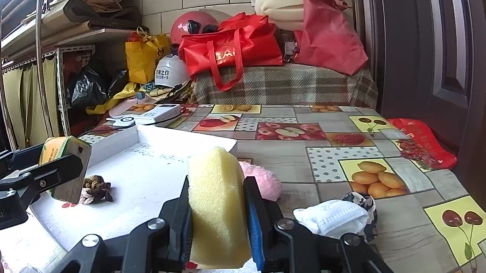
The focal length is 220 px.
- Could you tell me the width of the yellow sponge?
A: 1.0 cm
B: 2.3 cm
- B
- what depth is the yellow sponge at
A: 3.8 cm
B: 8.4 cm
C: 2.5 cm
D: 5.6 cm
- B
